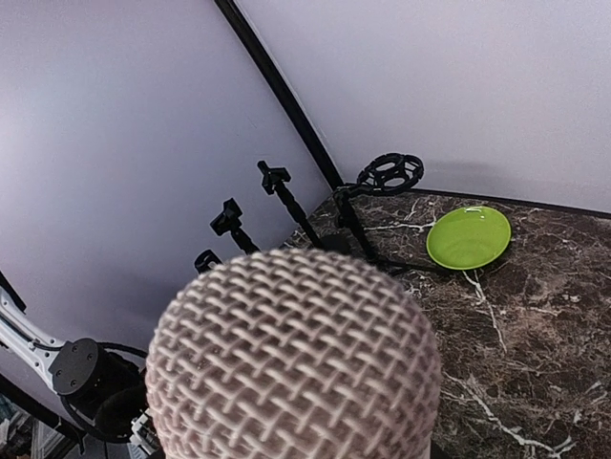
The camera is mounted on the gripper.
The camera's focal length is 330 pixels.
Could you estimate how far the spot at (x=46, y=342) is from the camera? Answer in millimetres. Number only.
284
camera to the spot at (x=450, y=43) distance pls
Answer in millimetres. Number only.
426
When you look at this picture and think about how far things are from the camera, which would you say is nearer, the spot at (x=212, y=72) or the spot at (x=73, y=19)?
spot at (x=73, y=19)
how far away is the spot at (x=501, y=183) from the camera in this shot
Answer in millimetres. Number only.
538
